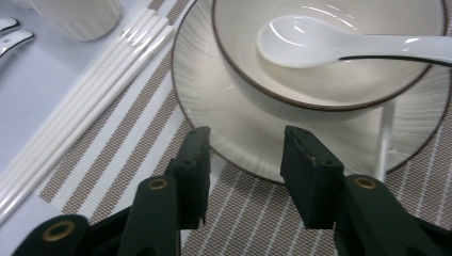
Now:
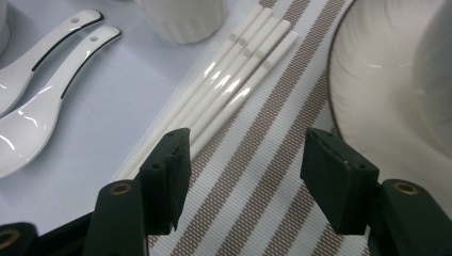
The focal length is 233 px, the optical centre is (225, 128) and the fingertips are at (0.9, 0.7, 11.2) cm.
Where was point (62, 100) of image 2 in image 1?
out of view
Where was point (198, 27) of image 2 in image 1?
[90, 26]
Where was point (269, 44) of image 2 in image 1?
[150, 36]
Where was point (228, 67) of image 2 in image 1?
[117, 57]
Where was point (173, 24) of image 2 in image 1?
[67, 24]
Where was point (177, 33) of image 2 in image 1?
[74, 32]
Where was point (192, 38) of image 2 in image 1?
[89, 36]
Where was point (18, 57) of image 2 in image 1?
out of view
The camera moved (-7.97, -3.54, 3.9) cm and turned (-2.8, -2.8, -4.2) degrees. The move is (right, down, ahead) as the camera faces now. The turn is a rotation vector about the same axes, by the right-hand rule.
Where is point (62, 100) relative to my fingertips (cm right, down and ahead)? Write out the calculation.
In image 1: out of view, so can't triangulate
Depth by eye ≈ 16.1 cm
Right of the camera = (x - centre x) × depth / focal length = (62 - 225) × 16.1 / 233 = -11.3 cm
Down from the camera = (y - centre y) × depth / focal length = (100 - 128) × 16.1 / 233 = -1.9 cm
From the fingertips = (right, down, depth) - fingertips = (-11.3, -1.9, 16.1) - (0.9, 0.7, 11.2) = (-12.2, -2.6, 4.9) cm
Between the fingers? no
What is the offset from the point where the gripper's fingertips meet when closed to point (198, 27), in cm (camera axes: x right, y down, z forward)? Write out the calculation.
In image 1: (90, 26)
Lens distortion: small
With the camera's turn undone = (90, 26) rotated by (2.8, 2.8, 4.2) degrees = (110, 6)
Parallax in x = 110 - 198 = -88 px
Pixels from centre = 110 - 225 = -115 px
Depth = (focal length × move right - pixels from centre × move ahead) / parallax = (233 × (-7.97) - (-115) × 3.9) / (-88) = (-1857.01 - (-448.5)) / (-88) = -1408.51 / (-88) = 16.0 cm
Right of the camera = (x - centre x) × depth / focal length = (198 - 225) × 16.0 / 233 = -1.9 cm
Down from the camera = (y - centre y) × depth / focal length = (27 - 128) × 16.0 / 233 = -6.9 cm
From the fingertips = (right, down, depth) - fingertips = (-1.9, -6.9, 16.0) - (0.9, 0.7, 11.2) = (-2.8, -7.6, 4.8) cm
Between the fingers? no
